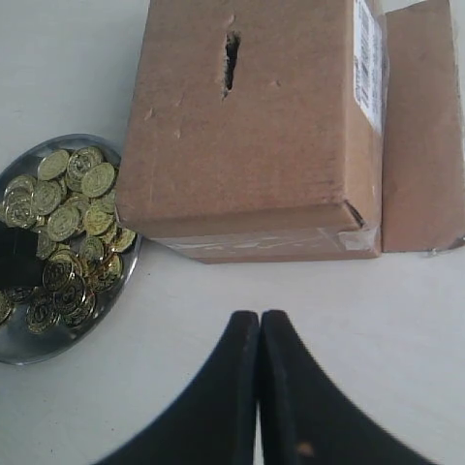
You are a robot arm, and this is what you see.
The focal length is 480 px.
Query: Which way must the plate at 10,343 move, left or right in the image, to line up with the gripper?
Result: right
Query: State which way the gold coin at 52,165 must move sideways for it to be horizontally centred in the photo.
Result: right
Query: On screen, must the plate at 10,343 move down or up to reach the gold coin?
Result: up
